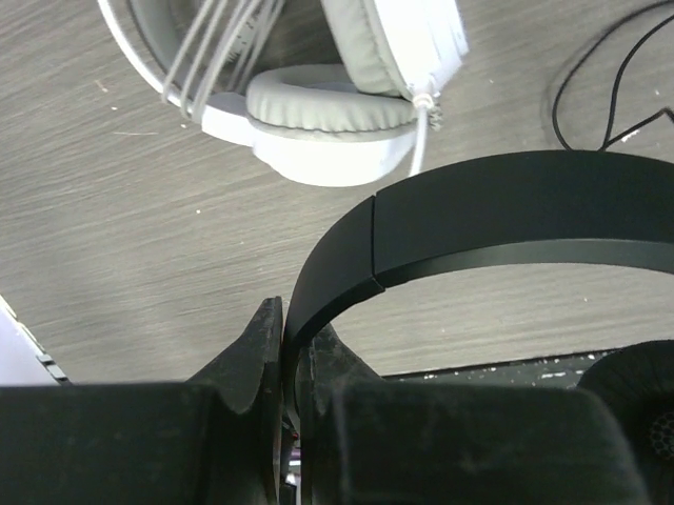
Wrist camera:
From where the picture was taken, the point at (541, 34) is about 29 centimetres away.
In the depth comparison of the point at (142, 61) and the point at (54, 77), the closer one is the point at (142, 61).
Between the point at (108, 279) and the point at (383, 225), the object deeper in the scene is the point at (108, 279).
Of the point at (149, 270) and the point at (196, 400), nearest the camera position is the point at (196, 400).
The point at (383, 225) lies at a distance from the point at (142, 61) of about 25 centimetres.
